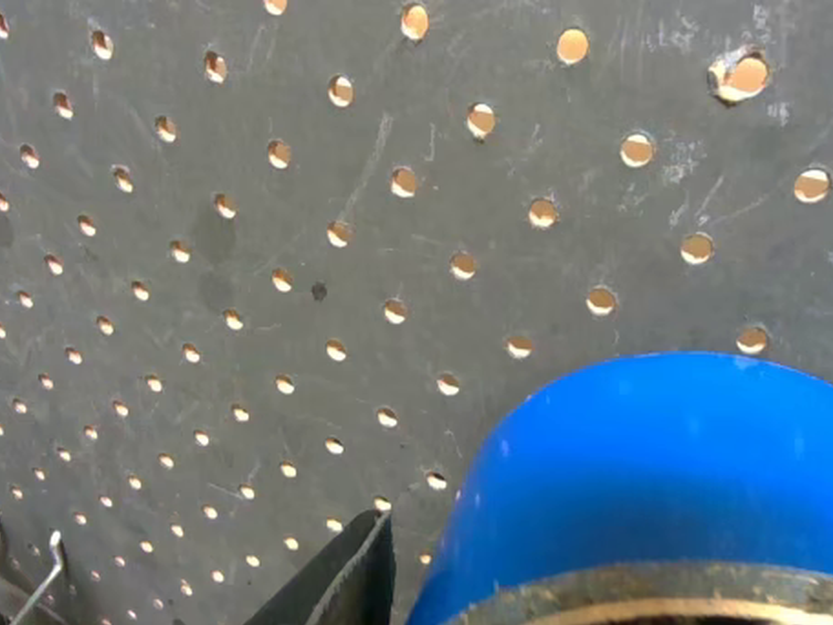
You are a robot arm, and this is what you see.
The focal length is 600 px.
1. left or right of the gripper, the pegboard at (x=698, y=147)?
Right for the pegboard.
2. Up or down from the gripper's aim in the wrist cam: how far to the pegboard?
Nudge it 5.4 centimetres up.
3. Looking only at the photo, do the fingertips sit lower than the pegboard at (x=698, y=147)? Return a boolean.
True.
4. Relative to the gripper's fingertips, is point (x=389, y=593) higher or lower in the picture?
In the picture, point (x=389, y=593) appears lower than the gripper's fingertips.
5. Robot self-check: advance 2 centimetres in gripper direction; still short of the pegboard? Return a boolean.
True
